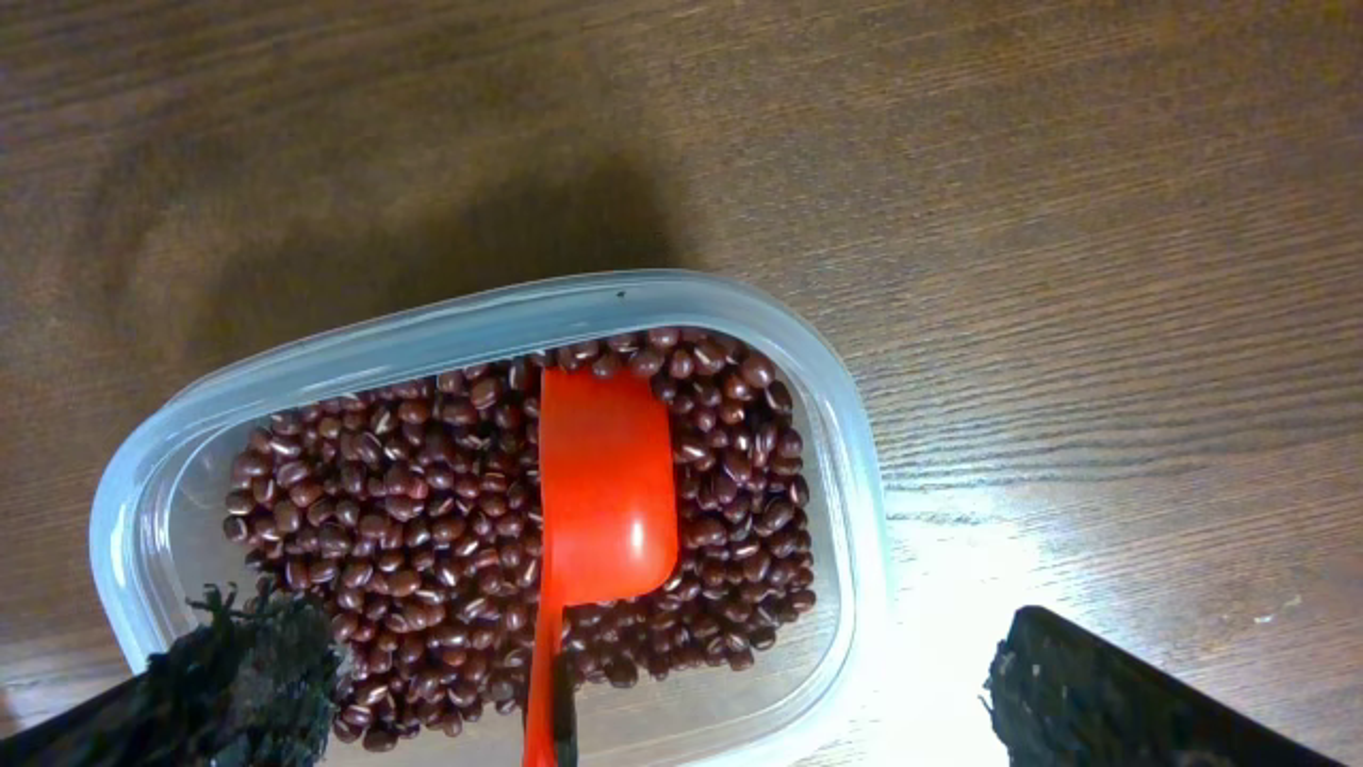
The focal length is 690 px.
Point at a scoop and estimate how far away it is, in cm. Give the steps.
Location: (608, 497)
Edge pixels: (541, 568), (669, 573)
Span in the image = sqrt((669 - 541)^2 + (573 - 568)^2) = 128 px
Actual span ≈ 2.9 cm
Depth = focal length * actual span / span in the image = 690 * 2.9 / 128 = 15.6 cm
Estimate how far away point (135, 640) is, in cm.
14.2
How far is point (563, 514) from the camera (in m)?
0.145
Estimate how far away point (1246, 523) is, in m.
0.231
